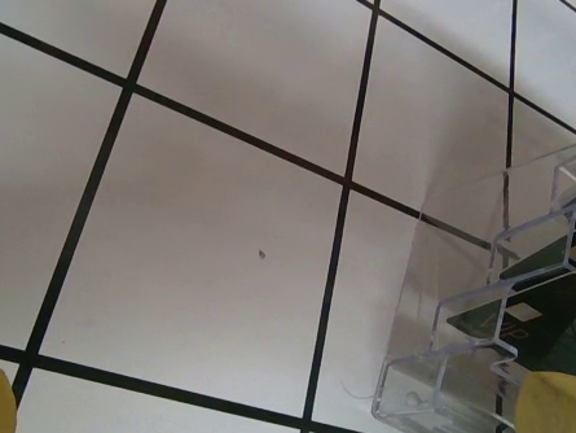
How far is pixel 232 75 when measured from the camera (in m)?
0.210

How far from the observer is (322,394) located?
0.644 ft

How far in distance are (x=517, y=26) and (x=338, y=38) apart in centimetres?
14.6

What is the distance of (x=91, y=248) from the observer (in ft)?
0.544

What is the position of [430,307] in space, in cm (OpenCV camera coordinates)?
(6.2, 4.0, 22.9)

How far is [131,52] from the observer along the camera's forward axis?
189 mm

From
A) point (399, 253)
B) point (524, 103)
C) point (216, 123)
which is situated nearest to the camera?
point (216, 123)

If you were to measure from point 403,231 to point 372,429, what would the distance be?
0.086 metres

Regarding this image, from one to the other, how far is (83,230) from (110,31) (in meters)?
0.077

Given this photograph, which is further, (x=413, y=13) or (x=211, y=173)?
(x=413, y=13)

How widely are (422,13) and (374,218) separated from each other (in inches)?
4.99

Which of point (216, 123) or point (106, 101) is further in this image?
point (216, 123)

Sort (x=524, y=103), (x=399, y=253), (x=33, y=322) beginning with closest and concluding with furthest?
(x=33, y=322)
(x=399, y=253)
(x=524, y=103)

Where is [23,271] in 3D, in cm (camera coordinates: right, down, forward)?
(-8.2, 1.7, 15.4)

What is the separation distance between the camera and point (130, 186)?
0.178 m

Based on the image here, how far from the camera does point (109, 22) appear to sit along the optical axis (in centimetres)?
18.8

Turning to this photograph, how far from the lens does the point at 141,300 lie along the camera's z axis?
0.170m

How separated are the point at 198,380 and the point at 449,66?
210 mm

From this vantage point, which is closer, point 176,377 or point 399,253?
point 176,377

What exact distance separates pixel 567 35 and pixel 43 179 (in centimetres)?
34.3

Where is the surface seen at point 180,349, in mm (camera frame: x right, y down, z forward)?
(-37, 45, 173)

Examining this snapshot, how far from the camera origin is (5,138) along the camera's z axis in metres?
0.160

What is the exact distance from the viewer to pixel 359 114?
239 mm
